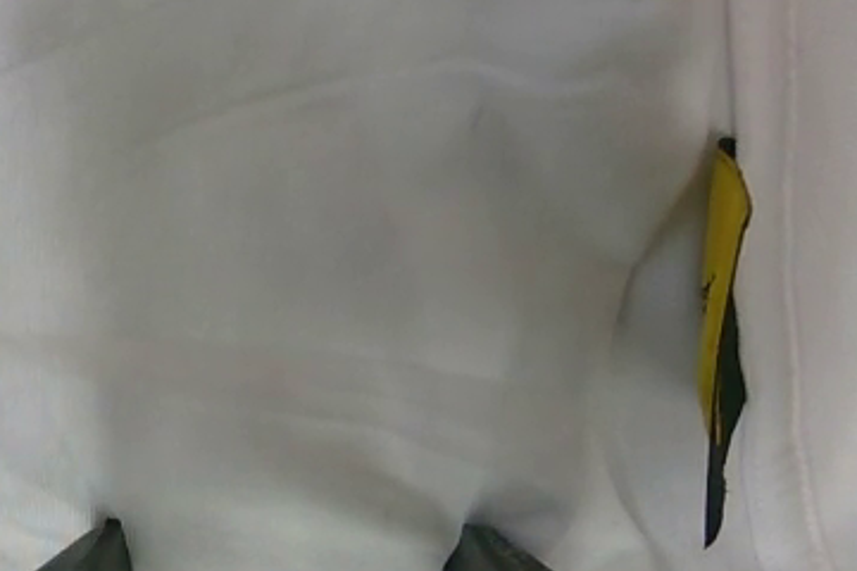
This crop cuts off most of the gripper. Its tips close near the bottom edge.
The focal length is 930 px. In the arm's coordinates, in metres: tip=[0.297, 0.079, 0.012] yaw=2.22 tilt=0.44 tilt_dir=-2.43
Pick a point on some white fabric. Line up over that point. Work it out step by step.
White fabric: at (229, 201)
Spot straight below the gripper: (290, 542)
Error right in the picture ≈ -0.008 m
Error up in the picture ≈ 0.056 m
Picture right, in the arm's axes = (cos(yaw), sin(yaw)) = (cos(2.22), sin(2.22)) = (-0.605, 0.797)
Picture up, in the arm's axes = (-sin(yaw), cos(yaw)) = (-0.797, -0.605)
Move = error right * picture right + error up * picture up = -0.008 * (-0.605, 0.797) + 0.056 * (-0.797, -0.605) = (-0.040, -0.040) m
New position = tip + move = (0.297, 0.079) + (-0.040, -0.040) = (0.257, 0.039) m
Distance to move = sqrt((-0.040)^2 + (-0.040)^2) = 0.057 m
Already lined up (within 0.02 m)? 0.057 >= 0.02, so no
